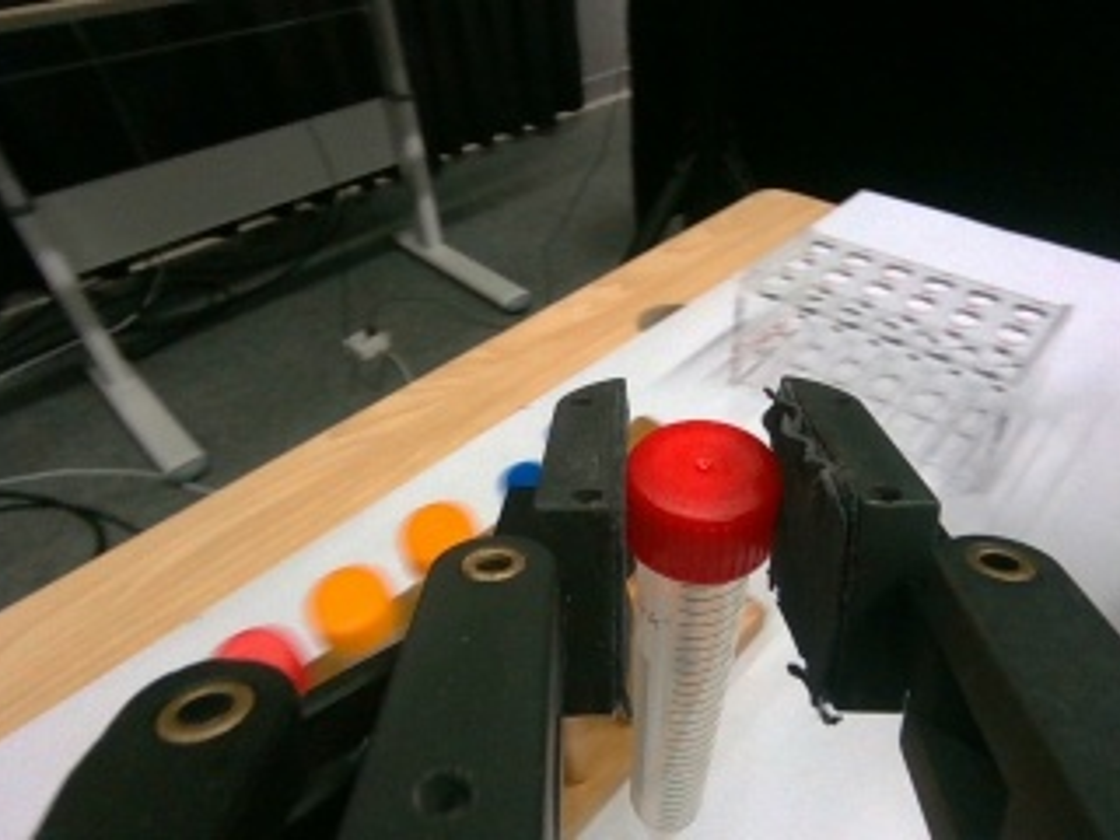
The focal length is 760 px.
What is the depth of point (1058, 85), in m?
0.985
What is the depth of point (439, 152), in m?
2.316
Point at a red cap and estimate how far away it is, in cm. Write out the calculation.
Pixel: (705, 467)
Edges: (703, 421), (703, 582)
Apparent size = 582 − 421 = 161 px
Physical size ≈ 2.2 cm
Depth = focal length × physical size ÷ apparent size = 760 × 2.2 ÷ 161 = 10.4 cm
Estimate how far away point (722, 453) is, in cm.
10.0
